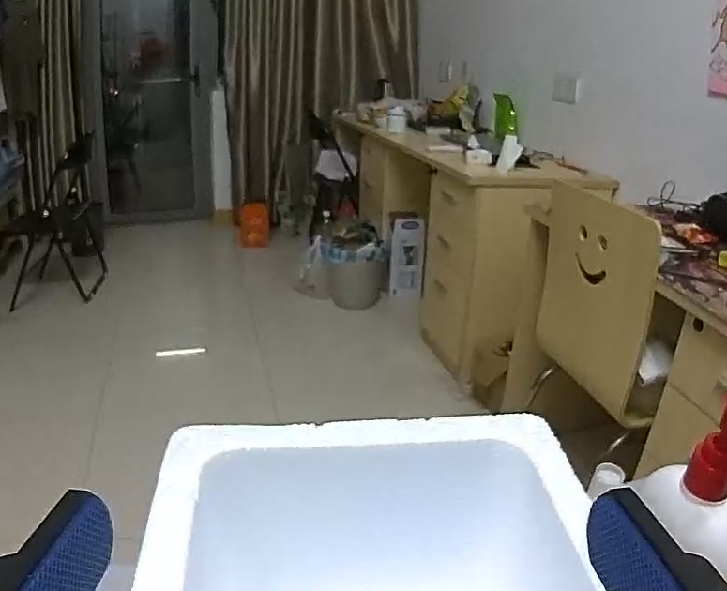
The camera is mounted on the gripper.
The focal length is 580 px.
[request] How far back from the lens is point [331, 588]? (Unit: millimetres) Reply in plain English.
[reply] The distance between the lens and point [331, 588] is 283 millimetres.
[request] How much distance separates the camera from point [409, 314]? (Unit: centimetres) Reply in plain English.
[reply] Point [409, 314] is at a depth of 252.0 centimetres.
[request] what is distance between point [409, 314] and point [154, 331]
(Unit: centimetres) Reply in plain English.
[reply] The direct distance between point [409, 314] and point [154, 331] works out to 109.2 centimetres.
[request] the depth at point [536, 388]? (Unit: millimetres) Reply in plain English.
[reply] From the lens, point [536, 388] is about 1464 millimetres away.
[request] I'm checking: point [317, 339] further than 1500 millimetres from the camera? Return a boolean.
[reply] True
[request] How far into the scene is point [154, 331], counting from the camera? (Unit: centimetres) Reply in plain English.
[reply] Looking through the camera, point [154, 331] is about 227.5 centimetres away.
